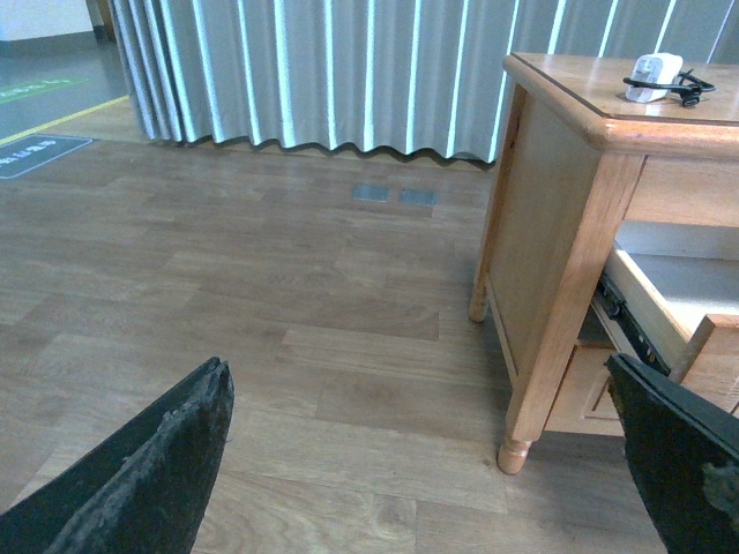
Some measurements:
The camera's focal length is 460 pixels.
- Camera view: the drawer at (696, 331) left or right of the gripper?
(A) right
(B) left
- A
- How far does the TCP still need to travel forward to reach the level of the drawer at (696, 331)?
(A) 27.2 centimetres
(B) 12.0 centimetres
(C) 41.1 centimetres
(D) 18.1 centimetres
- D
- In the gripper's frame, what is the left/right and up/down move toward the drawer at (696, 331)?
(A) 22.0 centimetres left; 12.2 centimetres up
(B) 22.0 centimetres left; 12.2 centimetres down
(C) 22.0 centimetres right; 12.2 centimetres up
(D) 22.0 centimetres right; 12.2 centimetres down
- D
